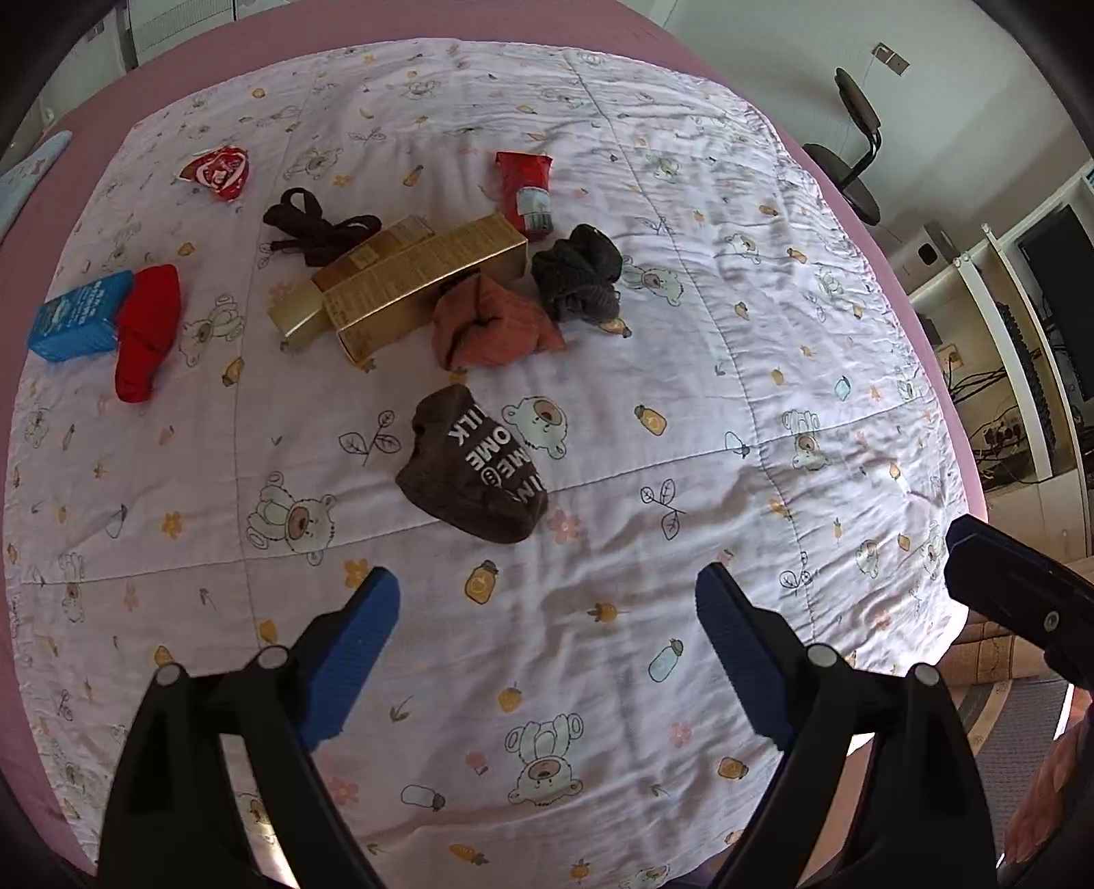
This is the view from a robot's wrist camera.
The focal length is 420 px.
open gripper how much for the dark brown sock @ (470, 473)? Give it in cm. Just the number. 8.5
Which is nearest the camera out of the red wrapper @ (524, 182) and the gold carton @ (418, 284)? gold carton
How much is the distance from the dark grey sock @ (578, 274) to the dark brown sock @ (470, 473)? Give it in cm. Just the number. 13.2
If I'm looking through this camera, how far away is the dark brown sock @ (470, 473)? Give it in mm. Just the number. 224
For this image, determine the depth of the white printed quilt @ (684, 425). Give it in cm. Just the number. 27.0
